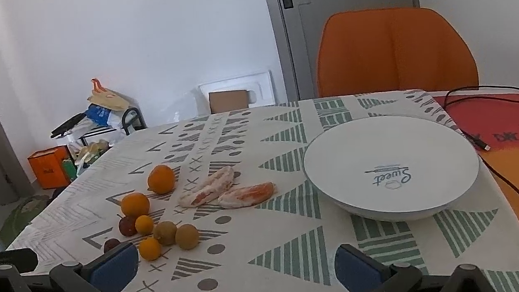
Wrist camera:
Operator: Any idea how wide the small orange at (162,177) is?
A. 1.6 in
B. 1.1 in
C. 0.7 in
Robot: A
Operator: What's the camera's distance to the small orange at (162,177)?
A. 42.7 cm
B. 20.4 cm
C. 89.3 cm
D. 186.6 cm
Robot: A
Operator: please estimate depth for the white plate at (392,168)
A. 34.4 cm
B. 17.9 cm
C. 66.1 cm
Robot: A
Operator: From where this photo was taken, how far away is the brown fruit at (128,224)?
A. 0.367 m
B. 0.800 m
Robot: A
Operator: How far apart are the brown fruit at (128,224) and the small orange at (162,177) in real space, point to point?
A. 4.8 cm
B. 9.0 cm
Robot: B
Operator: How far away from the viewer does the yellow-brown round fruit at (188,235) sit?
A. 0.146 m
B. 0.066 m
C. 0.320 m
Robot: C
